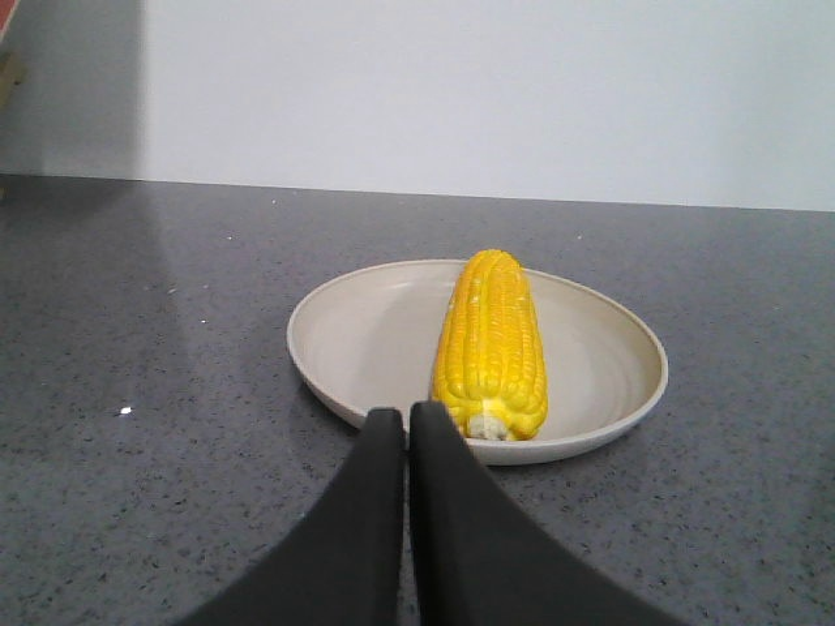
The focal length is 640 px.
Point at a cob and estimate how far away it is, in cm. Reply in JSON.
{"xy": [488, 377], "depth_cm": 26.3}
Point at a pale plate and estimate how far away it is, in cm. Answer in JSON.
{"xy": [363, 331], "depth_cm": 36.7}
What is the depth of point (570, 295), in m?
0.39
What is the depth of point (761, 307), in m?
0.44
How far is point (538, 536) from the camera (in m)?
0.07
